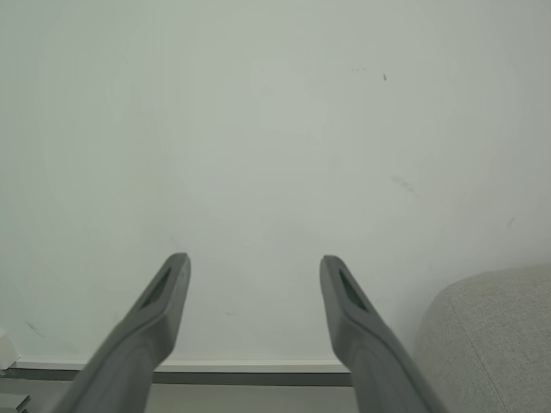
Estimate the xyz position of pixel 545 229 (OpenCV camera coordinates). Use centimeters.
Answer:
(43.5, 3.7, 53.9)

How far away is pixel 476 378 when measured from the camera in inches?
12.31

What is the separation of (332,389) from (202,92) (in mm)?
659

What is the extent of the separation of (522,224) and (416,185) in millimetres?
184

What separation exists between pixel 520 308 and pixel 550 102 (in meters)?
0.316

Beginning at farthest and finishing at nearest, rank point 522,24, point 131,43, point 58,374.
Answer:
1. point 58,374
2. point 131,43
3. point 522,24

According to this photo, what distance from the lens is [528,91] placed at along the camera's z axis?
0.488 metres

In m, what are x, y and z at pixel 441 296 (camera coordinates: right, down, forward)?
(0.228, 0.125, 0.453)

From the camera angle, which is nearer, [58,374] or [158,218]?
[158,218]

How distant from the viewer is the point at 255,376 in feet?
2.388

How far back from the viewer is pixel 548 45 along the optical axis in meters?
0.469

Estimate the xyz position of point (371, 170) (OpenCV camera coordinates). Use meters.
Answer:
(0.153, -0.057, 0.552)

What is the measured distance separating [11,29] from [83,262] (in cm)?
45.4

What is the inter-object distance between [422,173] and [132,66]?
50.3 centimetres

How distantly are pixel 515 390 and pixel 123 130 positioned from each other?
2.136 feet

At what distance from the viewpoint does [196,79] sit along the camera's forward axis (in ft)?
1.801

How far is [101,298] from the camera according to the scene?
2.370 feet

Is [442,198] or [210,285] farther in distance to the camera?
[210,285]

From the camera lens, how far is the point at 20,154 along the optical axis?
638mm

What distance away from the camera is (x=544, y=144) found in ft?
1.653

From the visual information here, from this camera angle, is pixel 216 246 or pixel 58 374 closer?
pixel 216 246

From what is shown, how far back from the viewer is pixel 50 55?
0.571 m

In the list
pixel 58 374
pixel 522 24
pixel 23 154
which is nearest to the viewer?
pixel 522 24
